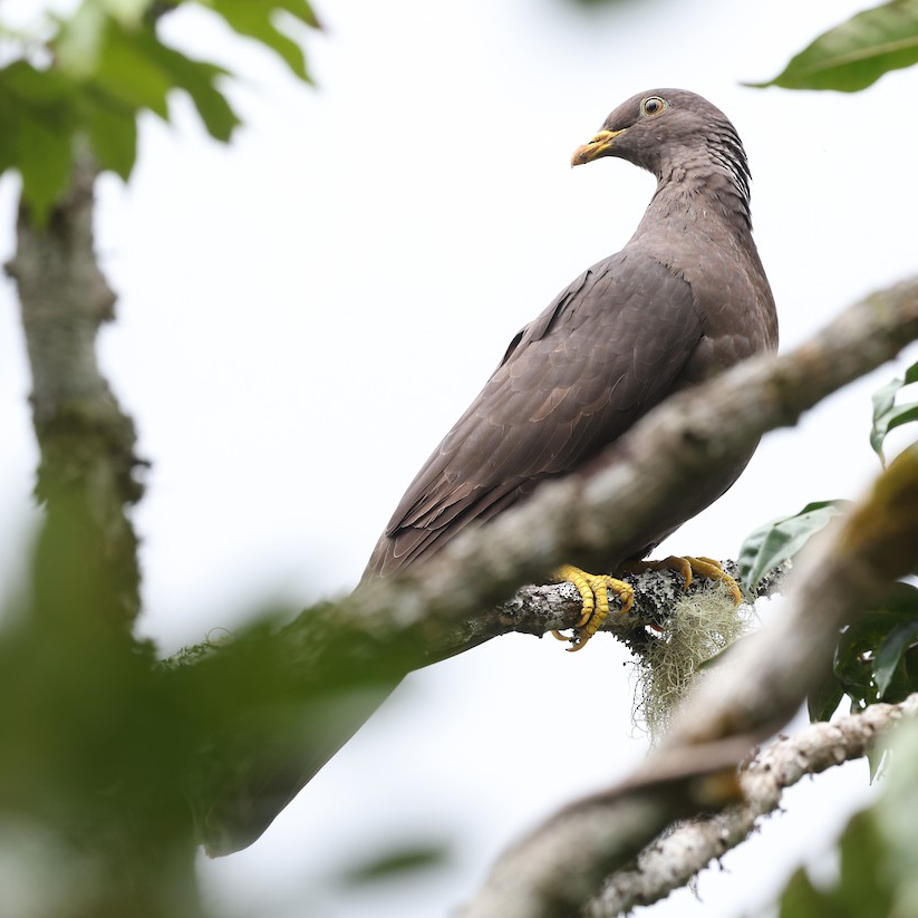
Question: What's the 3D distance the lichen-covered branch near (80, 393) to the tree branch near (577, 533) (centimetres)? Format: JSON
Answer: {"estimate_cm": 24.5}

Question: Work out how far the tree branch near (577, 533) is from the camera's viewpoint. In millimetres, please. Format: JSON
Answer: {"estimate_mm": 767}

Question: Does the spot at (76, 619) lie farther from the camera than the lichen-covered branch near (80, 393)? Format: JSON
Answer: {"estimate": false}

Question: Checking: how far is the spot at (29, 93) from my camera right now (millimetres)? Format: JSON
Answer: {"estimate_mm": 856}

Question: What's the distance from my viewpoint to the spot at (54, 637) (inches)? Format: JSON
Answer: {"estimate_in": 27.3}

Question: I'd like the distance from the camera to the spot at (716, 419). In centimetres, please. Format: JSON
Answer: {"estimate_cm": 77.4}

